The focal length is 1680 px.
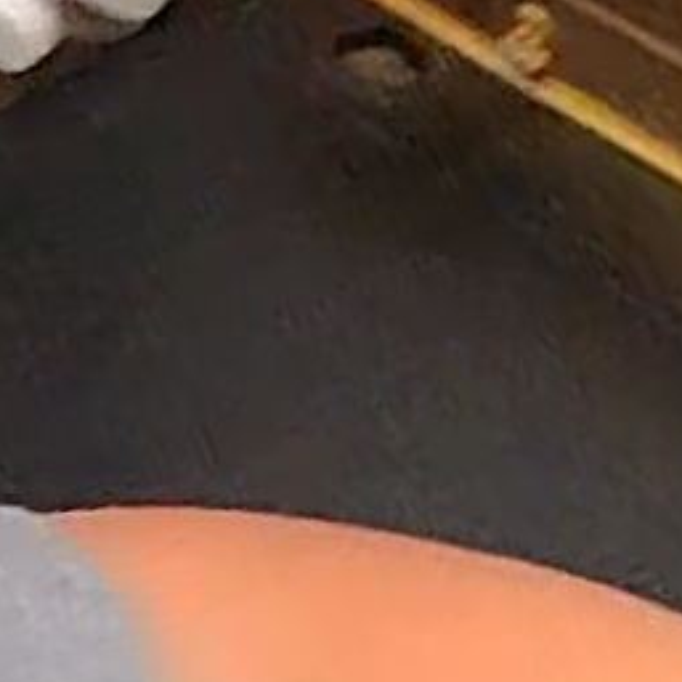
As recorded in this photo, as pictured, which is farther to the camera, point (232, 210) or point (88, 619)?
point (232, 210)

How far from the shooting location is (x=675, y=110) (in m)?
0.713

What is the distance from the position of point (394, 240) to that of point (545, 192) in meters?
0.071

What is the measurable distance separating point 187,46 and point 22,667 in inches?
20.32

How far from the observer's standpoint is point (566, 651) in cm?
30.7

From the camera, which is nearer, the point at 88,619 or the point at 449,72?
the point at 88,619

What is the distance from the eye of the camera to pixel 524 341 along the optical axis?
2.393ft

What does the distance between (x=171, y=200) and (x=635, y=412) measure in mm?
221

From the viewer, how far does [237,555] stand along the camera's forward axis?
322 millimetres

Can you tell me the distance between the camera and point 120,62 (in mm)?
740

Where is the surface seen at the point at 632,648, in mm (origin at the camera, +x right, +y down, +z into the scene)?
(53, 55, 308)

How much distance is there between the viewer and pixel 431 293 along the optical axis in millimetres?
735

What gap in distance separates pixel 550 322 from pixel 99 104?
0.219 m

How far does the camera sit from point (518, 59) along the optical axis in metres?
0.744

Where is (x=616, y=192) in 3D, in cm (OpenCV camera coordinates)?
(12.1, -6.5, 73.4)

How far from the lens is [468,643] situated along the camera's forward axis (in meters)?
0.308

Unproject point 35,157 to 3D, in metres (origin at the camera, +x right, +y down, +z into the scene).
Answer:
(-0.132, -0.079, 0.726)

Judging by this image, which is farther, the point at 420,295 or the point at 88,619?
the point at 420,295

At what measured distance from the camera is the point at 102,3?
751 mm

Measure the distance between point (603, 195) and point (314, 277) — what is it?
13.2cm

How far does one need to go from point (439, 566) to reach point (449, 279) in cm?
41.9
